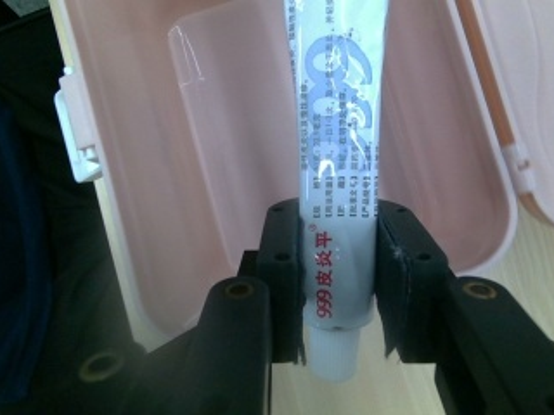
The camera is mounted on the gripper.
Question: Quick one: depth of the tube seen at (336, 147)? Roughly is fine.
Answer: Around 0.09 meters.

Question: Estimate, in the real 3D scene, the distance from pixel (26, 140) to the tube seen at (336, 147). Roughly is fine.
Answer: The distance is about 0.39 meters.

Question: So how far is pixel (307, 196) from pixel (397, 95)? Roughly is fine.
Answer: Straight line: 0.21 meters.

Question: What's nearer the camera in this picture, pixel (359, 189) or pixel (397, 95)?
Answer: It's pixel (359, 189).

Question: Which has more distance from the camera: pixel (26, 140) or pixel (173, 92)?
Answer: Probably pixel (26, 140).

